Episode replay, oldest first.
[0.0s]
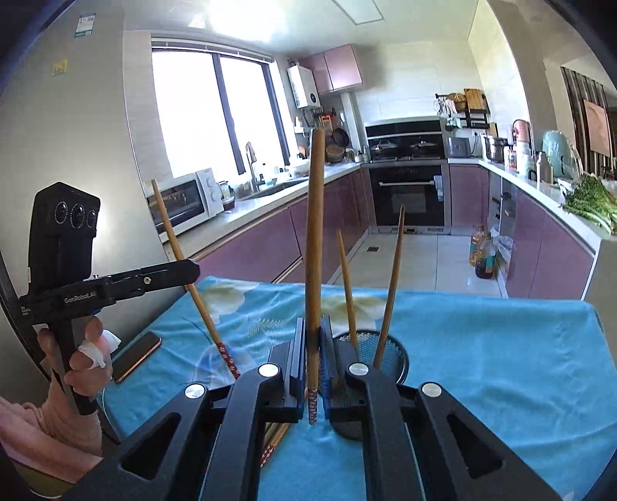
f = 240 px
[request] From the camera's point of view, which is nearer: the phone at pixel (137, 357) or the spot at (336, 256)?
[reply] the phone at pixel (137, 357)
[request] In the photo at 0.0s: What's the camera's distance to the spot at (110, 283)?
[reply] 4.5 inches
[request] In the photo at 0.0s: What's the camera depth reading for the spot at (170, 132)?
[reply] 47.3 inches
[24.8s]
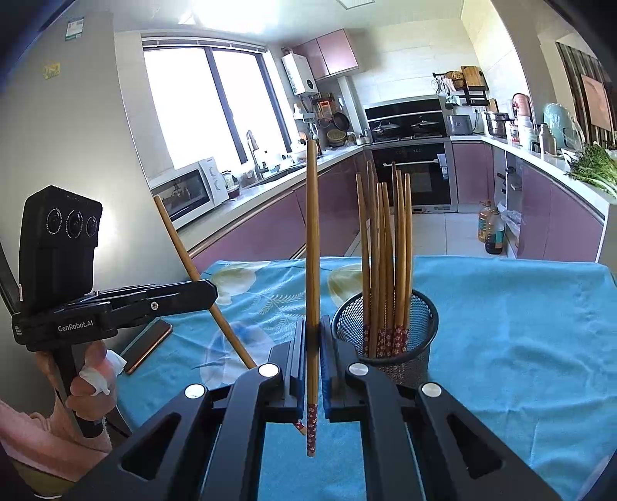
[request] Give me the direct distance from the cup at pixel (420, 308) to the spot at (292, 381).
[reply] 6.0 inches
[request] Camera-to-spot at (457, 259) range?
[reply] 13.3 inches
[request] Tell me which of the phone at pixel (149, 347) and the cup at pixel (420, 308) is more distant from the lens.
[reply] the phone
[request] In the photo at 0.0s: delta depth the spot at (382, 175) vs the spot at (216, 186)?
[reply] 45.0 inches
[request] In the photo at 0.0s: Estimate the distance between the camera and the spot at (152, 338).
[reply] 16.6 inches
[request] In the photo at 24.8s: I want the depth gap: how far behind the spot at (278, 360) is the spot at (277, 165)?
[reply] 69.8 inches
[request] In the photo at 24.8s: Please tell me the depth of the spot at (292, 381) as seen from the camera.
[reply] 3.1 inches
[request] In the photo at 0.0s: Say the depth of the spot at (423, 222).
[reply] 88.9 inches
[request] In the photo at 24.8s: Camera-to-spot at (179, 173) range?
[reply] 33.7 inches
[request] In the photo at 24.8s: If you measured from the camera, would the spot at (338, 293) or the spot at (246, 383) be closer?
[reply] the spot at (246, 383)
